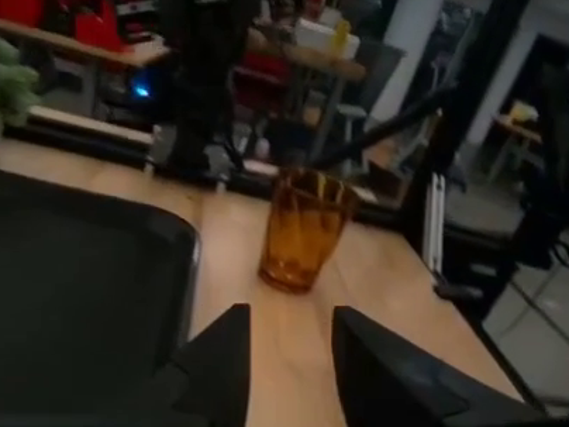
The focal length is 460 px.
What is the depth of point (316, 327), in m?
0.441
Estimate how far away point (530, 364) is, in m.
2.162
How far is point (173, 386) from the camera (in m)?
0.066
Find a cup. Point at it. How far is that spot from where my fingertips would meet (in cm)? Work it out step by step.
Where the fingertips would meet: pixel (297, 331), depth ≈ 11.0 cm
Cup: pixel (316, 202), depth ≈ 43.3 cm
Ahead = object depth − fingertip depth = 43.3 − 11.0 = 32.3 cm
Right of the fingertips ≈ 4.7 cm
Down from the fingertips ≈ -6.6 cm
Total distance = √(ahead² + right² + down²) = √(32.3² + 4.7² + (-6.6)²) = 33.3 cm
